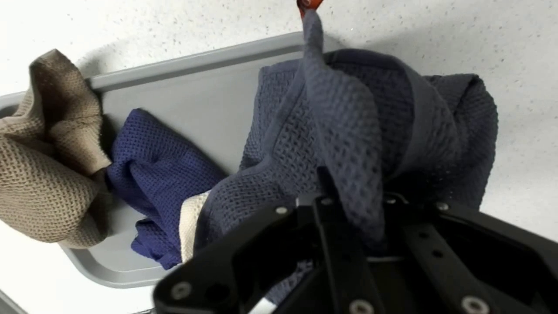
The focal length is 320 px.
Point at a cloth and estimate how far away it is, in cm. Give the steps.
Position in the image: (55, 197)
Edges: (55, 50), (55, 242)
Apparent span = 242 - 50 = 192 px
Real span ≈ 18.9 cm
Distance = focal length * real span / apparent span = 320 * 18.9 / 192 = 31.5 cm
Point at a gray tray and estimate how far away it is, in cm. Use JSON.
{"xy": [194, 90], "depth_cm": 33.9}
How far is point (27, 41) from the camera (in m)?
0.32
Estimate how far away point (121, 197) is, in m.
0.39
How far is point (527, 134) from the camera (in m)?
0.37
